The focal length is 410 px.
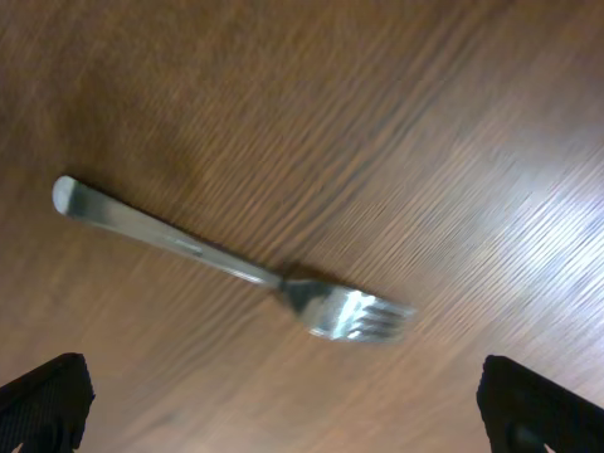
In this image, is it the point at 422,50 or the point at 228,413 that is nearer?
the point at 422,50

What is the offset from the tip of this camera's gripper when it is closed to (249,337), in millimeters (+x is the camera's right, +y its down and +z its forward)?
(-23, 25, 124)

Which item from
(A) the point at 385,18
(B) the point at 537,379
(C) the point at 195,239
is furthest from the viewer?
(C) the point at 195,239

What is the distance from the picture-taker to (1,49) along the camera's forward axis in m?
0.177

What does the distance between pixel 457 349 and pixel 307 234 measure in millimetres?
104

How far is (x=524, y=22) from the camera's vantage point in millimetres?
183

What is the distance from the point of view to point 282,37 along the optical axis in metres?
0.181

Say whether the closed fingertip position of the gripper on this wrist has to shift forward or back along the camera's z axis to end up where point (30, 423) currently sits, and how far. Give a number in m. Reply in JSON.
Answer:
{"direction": "back", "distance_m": 0.023}

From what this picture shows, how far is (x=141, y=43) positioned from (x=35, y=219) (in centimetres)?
10.2

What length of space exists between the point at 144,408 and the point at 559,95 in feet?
0.878

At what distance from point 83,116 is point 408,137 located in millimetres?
153

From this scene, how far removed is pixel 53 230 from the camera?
0.200 metres

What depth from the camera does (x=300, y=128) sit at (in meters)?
0.191

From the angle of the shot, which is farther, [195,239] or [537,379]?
[195,239]

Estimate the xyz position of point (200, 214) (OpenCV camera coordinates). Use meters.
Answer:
(-0.050, -0.006, 0.200)

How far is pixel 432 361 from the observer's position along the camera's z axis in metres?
0.226

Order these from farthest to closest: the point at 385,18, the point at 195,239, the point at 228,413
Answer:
the point at 228,413, the point at 195,239, the point at 385,18

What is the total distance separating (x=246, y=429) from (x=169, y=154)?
0.527ft

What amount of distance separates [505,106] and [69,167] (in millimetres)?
208

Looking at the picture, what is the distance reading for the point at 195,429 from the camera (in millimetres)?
233

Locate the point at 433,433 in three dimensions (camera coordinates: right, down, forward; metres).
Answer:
(0.075, 0.119, 0.238)

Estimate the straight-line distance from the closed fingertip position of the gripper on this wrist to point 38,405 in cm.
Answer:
4.9

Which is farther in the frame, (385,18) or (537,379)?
(385,18)

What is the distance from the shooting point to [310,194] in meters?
0.200

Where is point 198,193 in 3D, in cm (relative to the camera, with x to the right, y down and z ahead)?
(-5.1, -1.6, 19.8)

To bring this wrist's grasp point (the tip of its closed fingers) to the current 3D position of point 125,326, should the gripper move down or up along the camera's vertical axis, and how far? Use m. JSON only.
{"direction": "down", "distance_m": 0.019}

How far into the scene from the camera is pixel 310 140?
0.632 feet
